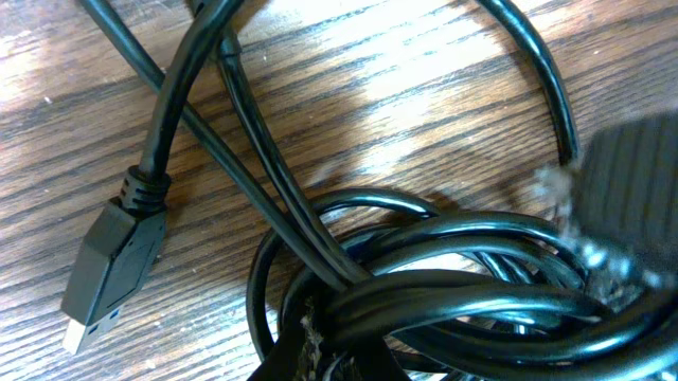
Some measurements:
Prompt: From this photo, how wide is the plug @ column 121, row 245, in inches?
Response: 0.7 in

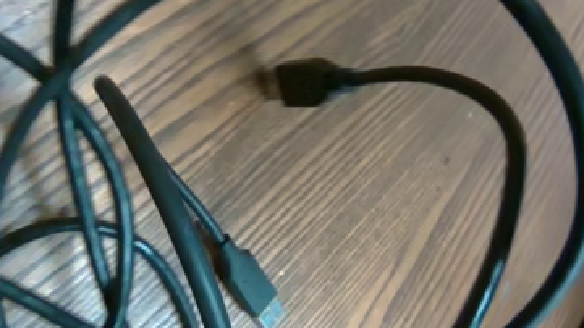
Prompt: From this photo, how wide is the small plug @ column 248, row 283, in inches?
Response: 0.6 in

